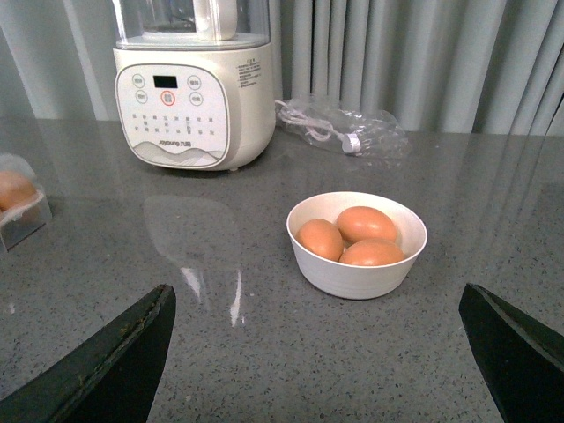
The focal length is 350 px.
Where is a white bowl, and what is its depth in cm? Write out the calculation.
Pixel: (345, 281)
Edges: (293, 245), (425, 245)
Size in the image = 425 − 293 = 132 px
Real size ≈ 10.6 cm
Depth = focal length × real size / size in the image = 350 × 10.6 / 132 = 28.1 cm
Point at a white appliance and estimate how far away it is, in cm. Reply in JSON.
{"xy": [195, 92], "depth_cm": 41.9}
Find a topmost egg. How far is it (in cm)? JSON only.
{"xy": [359, 222], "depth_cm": 32.4}
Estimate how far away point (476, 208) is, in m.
0.42
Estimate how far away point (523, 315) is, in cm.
8.2
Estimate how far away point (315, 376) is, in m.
0.23
